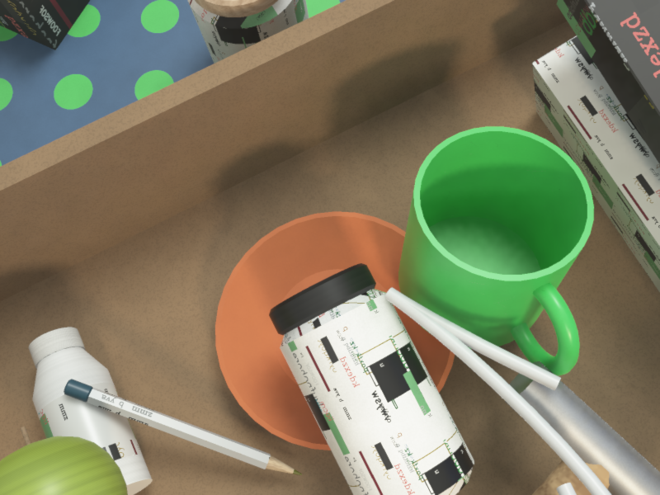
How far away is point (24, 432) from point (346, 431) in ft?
0.53

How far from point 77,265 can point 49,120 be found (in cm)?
11.5

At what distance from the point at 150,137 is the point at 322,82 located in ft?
0.35

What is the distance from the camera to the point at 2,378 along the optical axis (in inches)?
19.21

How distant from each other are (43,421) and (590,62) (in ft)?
1.22

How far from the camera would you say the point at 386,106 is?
1.703 ft

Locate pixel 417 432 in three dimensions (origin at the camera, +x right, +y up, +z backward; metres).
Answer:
(0.043, -0.090, -0.375)

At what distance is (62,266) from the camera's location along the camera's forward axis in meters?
0.50

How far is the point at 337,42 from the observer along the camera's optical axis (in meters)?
0.42

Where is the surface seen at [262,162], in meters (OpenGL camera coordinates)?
(-0.044, 0.056, -0.507)

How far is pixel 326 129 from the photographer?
507mm

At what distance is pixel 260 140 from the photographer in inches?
18.87

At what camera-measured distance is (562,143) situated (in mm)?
493

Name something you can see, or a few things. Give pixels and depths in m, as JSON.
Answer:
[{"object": "pencil", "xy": [175, 426], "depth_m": 0.432}, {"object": "bottle", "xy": [79, 416], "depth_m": 0.431}, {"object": "mug", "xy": [502, 229], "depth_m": 0.469}, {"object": "jar", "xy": [370, 388], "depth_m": 0.375}]

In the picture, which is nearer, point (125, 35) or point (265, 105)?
point (265, 105)

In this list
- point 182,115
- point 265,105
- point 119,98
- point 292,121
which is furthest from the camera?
point 119,98

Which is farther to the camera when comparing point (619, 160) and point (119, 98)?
point (119, 98)

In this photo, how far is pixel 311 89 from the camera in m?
0.45
